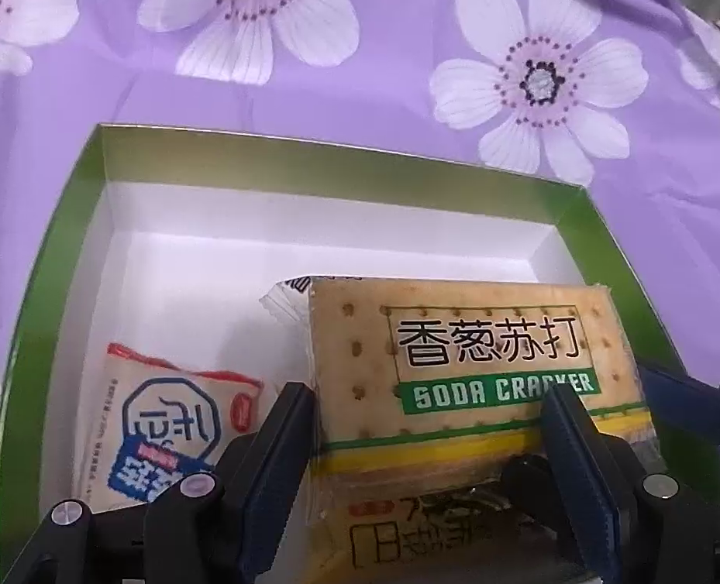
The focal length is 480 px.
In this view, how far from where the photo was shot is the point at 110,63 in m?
0.311

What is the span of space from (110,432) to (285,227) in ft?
0.424

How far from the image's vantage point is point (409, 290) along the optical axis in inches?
4.82

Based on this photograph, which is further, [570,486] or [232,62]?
[232,62]

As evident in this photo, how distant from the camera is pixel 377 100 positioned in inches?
14.62

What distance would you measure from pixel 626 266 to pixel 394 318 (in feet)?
0.498

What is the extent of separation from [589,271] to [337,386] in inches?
7.18

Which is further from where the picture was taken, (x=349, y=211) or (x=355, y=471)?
(x=349, y=211)

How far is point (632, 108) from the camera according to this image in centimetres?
39.5

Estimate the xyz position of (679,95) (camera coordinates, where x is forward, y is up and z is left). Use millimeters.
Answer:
(384, 206, -328)

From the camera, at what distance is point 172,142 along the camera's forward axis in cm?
18.5

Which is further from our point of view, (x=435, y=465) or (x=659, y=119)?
(x=659, y=119)

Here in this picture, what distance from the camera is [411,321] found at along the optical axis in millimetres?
118

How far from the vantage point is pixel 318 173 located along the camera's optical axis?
0.692 ft

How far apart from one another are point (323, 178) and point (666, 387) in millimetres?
169

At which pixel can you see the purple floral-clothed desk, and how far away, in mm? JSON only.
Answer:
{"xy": [281, 89], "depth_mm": 352}

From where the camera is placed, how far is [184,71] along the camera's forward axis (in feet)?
1.110

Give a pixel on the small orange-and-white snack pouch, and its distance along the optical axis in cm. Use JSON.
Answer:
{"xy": [165, 422], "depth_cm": 16.3}

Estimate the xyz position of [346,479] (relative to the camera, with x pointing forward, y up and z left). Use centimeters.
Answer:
(10.0, -4.2, 0.4)
